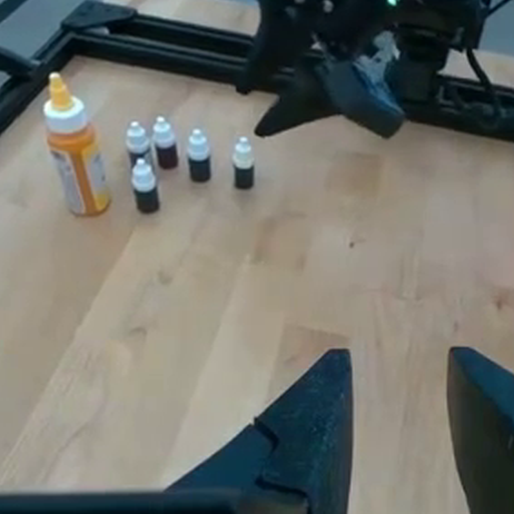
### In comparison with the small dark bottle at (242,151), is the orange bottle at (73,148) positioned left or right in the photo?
left

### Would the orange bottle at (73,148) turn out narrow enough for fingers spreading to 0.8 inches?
no

